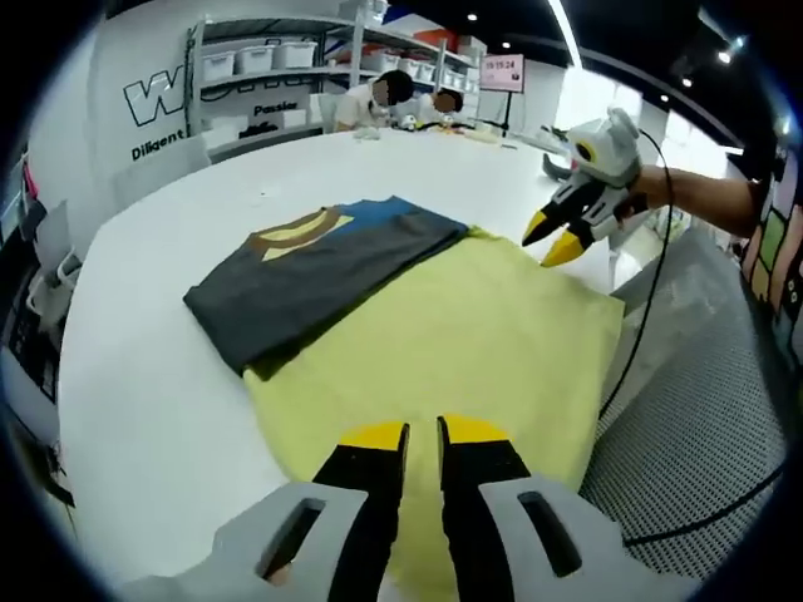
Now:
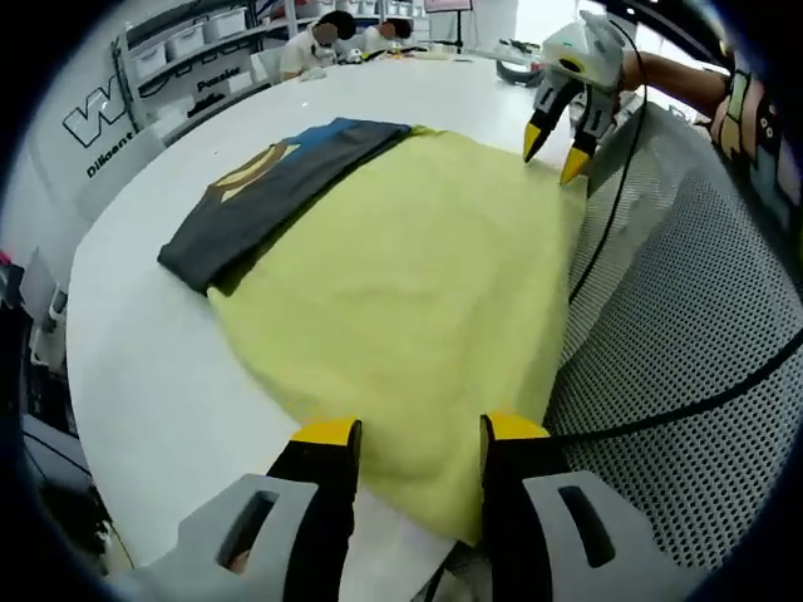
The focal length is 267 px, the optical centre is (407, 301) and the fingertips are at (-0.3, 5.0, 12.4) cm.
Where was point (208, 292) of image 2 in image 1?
[245, 374]
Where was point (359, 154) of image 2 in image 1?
[417, 251]
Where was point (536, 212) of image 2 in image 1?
[579, 341]
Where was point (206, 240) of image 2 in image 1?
[243, 306]
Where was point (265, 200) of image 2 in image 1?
[313, 278]
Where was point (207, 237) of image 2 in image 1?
[245, 303]
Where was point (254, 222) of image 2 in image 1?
[299, 304]
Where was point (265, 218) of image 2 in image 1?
[312, 303]
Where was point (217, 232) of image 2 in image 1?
[257, 301]
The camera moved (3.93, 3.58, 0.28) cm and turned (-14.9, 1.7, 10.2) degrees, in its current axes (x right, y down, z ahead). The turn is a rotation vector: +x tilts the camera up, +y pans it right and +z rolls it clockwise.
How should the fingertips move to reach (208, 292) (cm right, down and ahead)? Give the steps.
Same point in image 1: (245, 374)
Lens distortion: too large to triangulate
Estimated depth ≈ 16.3 cm
Right of the camera ≈ -15.2 cm
Down from the camera ≈ -0.7 cm
From the fingertips = (right, down, depth) - fingertips = (-15.2, -0.7, 16.3) - (-0.3, 5.0, 12.4) = (-14.9, -5.7, 3.9) cm
Would the fingertips close on that exact spot? no
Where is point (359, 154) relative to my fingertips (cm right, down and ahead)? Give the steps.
Same point in image 1: (417, 251)
Lens distortion: too large to triangulate
Estimated depth ≈ 26.9 cm
Right of the camera ≈ -5.5 cm
Down from the camera ≈ -16.8 cm
From the fingertips = (right, down, depth) - fingertips = (-5.5, -16.8, 26.9) - (-0.3, 5.0, 12.4) = (-5.2, -21.8, 14.5) cm
Would the fingertips close on that exact spot? no
